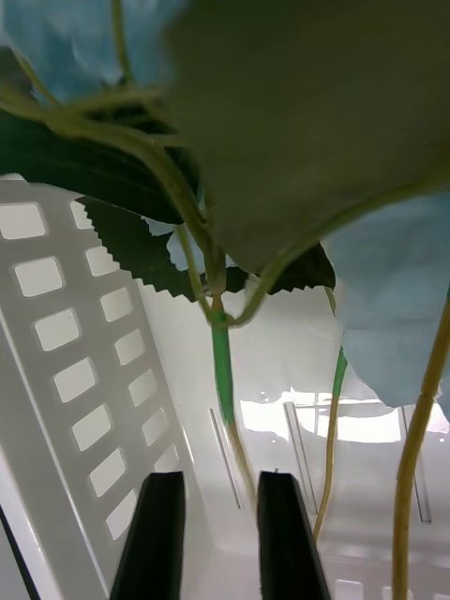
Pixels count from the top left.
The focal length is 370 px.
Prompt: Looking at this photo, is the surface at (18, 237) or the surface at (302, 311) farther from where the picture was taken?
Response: surface at (302, 311)

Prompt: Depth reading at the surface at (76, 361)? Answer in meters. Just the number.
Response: 0.173

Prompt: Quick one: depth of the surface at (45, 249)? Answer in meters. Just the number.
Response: 0.166

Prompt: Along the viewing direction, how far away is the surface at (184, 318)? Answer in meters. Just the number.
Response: 0.213

